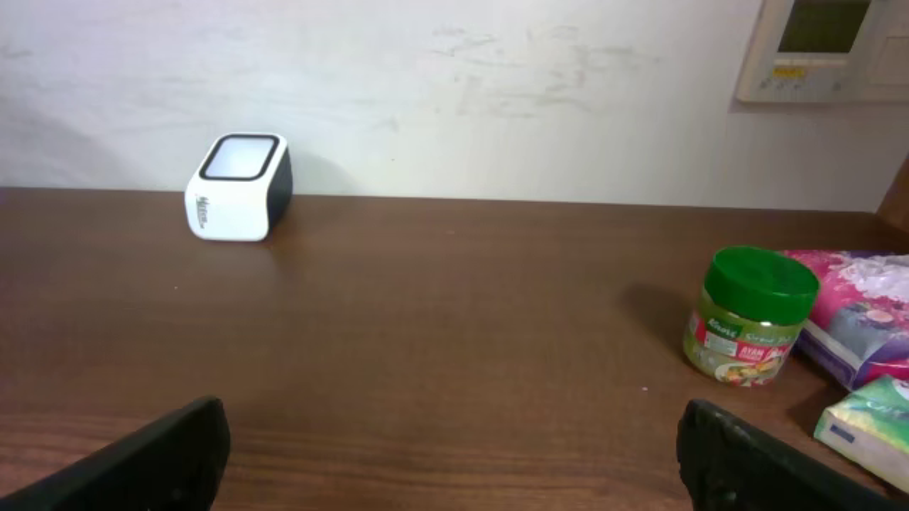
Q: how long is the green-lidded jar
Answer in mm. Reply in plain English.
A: I make the green-lidded jar about 100 mm.
